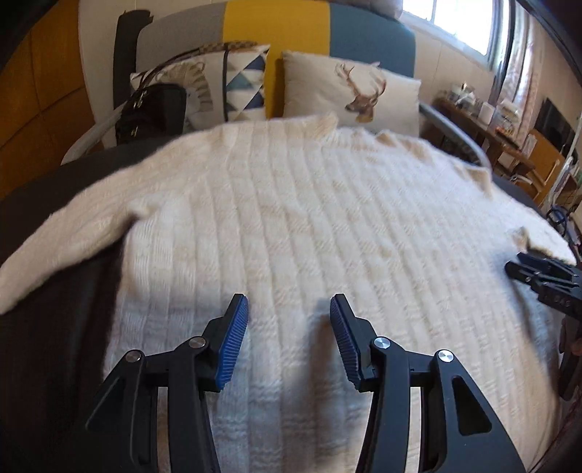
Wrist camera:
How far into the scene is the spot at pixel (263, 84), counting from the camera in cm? 58.2 cm
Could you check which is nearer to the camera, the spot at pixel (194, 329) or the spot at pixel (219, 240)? the spot at pixel (194, 329)
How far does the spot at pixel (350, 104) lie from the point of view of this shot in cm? 57.4 cm
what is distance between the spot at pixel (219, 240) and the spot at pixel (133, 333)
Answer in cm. 8.9 cm
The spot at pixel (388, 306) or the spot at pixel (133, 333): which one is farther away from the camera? the spot at pixel (388, 306)
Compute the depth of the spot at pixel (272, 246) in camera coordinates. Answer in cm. 15.6 cm
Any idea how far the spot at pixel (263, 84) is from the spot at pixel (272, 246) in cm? 66.9 cm
